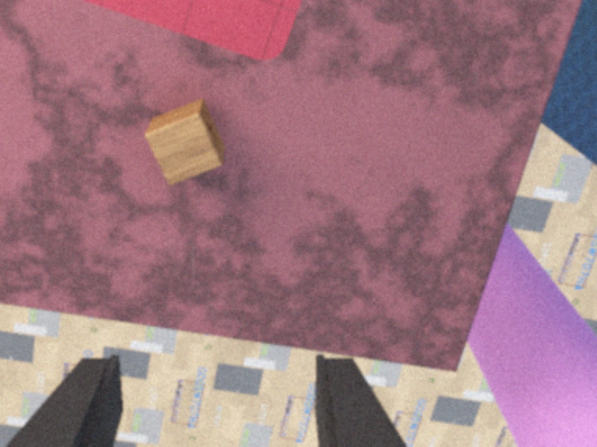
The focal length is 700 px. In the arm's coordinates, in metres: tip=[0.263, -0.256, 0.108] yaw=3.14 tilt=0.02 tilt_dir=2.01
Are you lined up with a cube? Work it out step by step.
Cube: pixel (186, 141)
Going straight down, the gripper lands at: (237, 137)
Gap right in the image ~ -0.022 m
Gap up in the image ~ 0.006 m
Image right, in the arm's axes = (cos(yaw), sin(yaw)) = (cos(3.14), sin(3.14)) = (-1.000, 0.002)
Image up, in the arm's axes = (-sin(yaw), cos(yaw)) = (-0.002, -1.000)
Move = gap right * image right + gap up * image up = -0.022 * (-1.000, 0.002) + 0.006 * (-0.002, -1.000) = (0.022, -0.006) m
Target = tip + move = (0.263, -0.256) + (0.022, -0.006) = (0.285, -0.262) m
Distance to move = sqrt(0.022**2 + (-0.006)**2) = 0.023 m
Lined up (within 0.02 m)? 0.023 >= 0.02, so no
